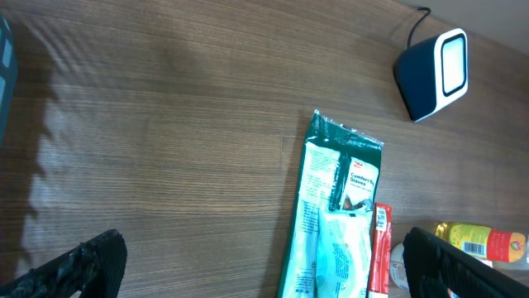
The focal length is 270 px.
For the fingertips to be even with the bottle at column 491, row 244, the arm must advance 0.20 m.
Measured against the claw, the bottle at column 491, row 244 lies right.
